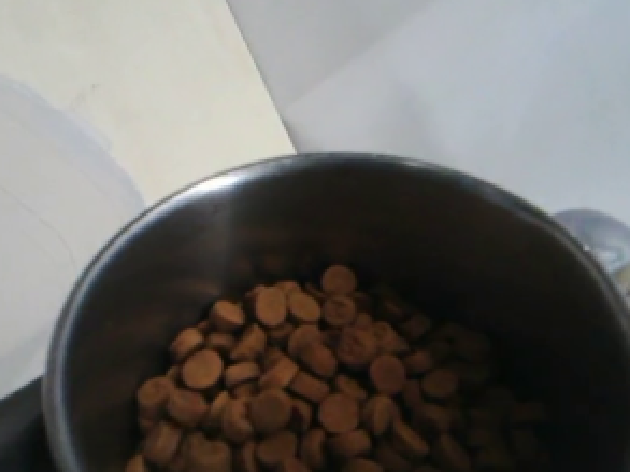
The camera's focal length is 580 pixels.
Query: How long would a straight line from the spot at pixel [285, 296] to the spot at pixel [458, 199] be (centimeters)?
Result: My estimate is 4.0 cm.
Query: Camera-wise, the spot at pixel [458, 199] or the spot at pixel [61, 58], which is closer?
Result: The spot at pixel [458, 199] is nearer the lens.
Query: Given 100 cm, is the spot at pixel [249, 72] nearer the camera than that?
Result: Yes.
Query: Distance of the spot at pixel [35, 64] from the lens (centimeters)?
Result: Depth: 35.5 cm.
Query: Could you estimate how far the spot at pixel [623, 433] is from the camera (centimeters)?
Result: 7.8 cm from the camera.
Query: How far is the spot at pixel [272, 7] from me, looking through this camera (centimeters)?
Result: That's 47.4 cm.
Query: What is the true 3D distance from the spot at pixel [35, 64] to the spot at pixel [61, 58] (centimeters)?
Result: 1.9 cm or so.
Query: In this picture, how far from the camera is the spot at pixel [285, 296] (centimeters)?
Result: Maybe 11.9 cm.
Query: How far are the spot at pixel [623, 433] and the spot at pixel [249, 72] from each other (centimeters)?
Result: Looks like 45.4 cm.
